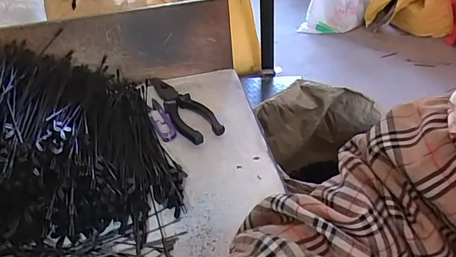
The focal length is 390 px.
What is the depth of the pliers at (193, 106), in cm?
52.5
